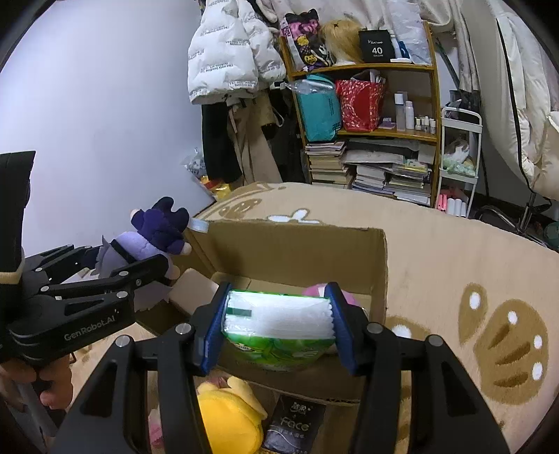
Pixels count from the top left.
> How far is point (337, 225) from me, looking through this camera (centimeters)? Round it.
Roughly 38 centimeters
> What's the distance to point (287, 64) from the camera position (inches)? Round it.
Roughly 31 inches
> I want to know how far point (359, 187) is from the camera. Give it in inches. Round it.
Roughly 41 inches
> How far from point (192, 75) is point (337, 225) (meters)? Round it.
Roughly 0.82 meters
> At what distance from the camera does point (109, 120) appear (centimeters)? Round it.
Roughly 73 centimeters
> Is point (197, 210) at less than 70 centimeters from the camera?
No
